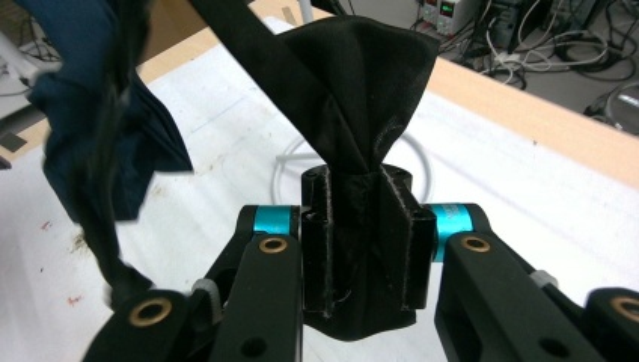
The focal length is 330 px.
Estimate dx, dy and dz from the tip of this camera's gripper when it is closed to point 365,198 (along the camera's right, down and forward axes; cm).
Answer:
(0.3, -0.2, -2.6)

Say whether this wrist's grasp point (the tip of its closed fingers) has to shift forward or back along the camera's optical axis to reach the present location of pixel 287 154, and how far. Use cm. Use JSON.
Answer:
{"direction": "forward", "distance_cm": 19.8}

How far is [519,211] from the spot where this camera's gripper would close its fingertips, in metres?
0.191

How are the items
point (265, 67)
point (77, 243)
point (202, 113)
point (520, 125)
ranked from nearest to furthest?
point (265, 67) → point (77, 243) → point (520, 125) → point (202, 113)

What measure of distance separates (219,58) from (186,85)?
0.059 m

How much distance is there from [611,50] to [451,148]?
1.440 m

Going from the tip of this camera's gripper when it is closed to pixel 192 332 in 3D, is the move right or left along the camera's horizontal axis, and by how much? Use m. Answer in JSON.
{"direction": "left", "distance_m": 0.031}

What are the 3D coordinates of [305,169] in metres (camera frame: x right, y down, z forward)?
(-0.013, -0.010, 0.298)

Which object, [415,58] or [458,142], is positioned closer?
[415,58]

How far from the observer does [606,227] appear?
0.738 feet

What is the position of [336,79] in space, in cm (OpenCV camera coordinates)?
(0.4, -2.4, 7.7)

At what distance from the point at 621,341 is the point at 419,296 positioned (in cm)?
3.8

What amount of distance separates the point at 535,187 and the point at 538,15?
140.7 centimetres

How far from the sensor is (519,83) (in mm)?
1226

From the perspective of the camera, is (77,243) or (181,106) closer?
(77,243)

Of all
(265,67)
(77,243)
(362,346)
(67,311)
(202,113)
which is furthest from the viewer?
(202,113)

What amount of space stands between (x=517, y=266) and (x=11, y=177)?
1.561 feet

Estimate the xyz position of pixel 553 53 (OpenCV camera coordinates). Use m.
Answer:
(0.929, -0.502, 1.288)

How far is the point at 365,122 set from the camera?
0.082m

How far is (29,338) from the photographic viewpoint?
24.4 cm

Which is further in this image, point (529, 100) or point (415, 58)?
point (529, 100)

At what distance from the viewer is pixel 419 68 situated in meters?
0.081

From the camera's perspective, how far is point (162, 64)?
463 millimetres

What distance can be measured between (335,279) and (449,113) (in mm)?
267

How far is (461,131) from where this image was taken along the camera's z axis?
0.295 metres

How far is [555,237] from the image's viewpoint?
22.7 centimetres

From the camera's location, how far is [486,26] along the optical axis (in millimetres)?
1315
